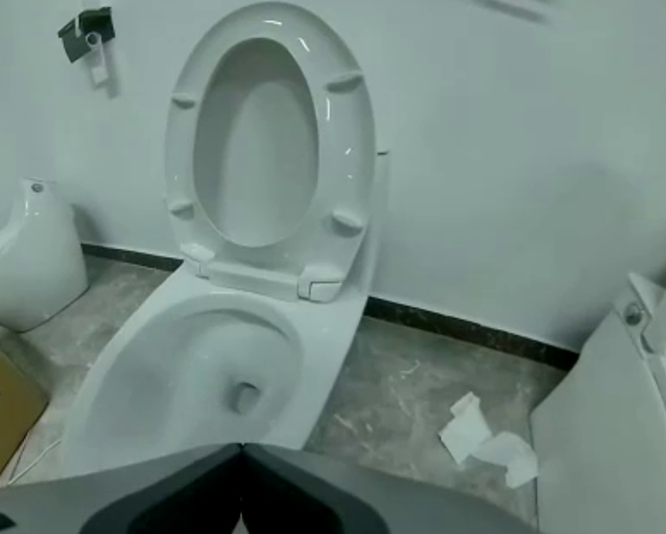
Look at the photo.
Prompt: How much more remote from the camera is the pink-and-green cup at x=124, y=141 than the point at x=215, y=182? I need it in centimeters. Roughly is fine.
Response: no pink-and-green cup in this image

Prompt: the depth at the point at x=457, y=254? I need it in centimeters. Roughly is fine.
Response: 76

Prompt: Point to a bowl.
Response: x=215, y=354

